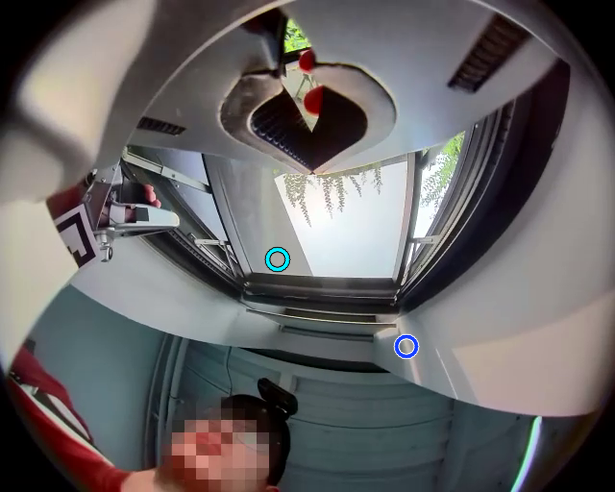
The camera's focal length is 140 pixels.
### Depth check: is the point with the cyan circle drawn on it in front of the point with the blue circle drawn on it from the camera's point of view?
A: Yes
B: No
B

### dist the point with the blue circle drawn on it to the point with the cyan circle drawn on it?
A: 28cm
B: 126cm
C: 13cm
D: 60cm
D

